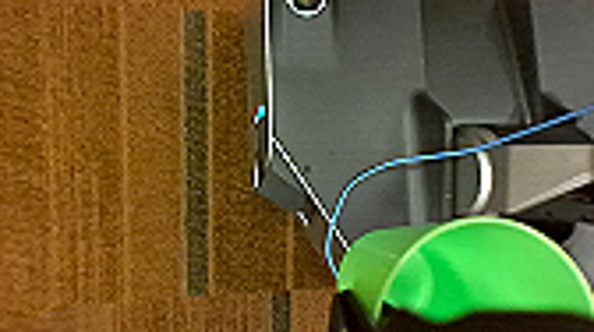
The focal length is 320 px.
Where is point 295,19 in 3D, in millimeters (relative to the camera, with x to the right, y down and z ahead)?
(-2, -203, 442)

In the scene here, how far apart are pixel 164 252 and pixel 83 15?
49.5 centimetres

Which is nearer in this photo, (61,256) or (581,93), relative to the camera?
(581,93)

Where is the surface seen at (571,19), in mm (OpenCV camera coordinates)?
(405, -217, 473)

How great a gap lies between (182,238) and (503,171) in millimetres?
582

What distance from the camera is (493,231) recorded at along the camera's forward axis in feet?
0.486

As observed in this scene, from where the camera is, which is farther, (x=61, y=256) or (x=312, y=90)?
(x=61, y=256)

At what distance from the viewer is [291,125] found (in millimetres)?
404

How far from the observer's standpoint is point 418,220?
16.31 inches

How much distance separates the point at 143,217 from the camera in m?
0.653

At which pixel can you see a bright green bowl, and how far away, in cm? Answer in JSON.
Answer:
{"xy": [472, 273], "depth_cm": 16.9}

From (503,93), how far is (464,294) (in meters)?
0.414

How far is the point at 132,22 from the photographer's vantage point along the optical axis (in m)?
0.638

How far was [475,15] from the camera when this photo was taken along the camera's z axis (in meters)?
0.494

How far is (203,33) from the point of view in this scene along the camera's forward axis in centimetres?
66.0

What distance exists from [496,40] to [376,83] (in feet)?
0.739

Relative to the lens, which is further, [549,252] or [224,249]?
[224,249]

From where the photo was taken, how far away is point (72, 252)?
0.634m
